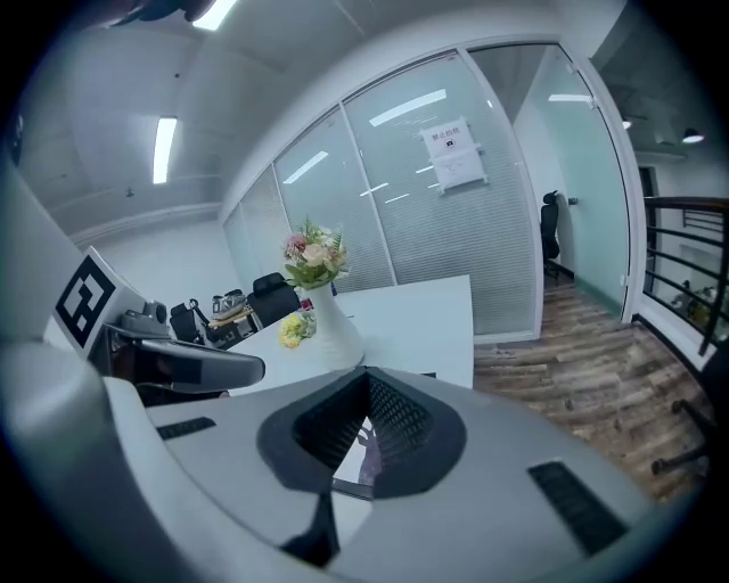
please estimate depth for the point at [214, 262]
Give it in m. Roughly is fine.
Roughly 2.89 m.
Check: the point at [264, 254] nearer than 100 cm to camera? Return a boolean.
False
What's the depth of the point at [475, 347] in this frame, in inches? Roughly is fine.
Roughly 51 in.
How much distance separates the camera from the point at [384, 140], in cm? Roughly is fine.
Roughly 113 cm.
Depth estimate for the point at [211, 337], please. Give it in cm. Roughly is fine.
Roughly 239 cm.
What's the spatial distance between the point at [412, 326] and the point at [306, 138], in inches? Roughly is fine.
Roughly 82 in.
